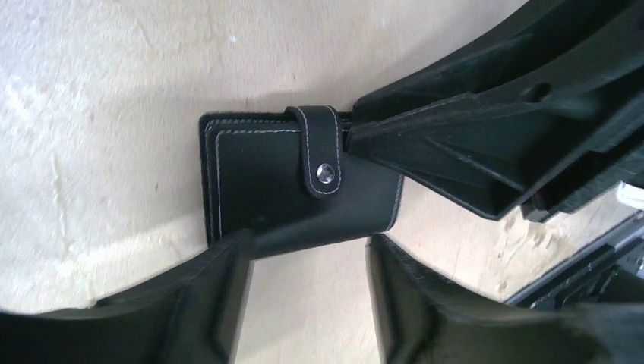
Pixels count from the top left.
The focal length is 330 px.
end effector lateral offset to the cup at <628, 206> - cup not found
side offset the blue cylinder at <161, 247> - not in frame
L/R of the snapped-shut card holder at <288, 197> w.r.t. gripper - left
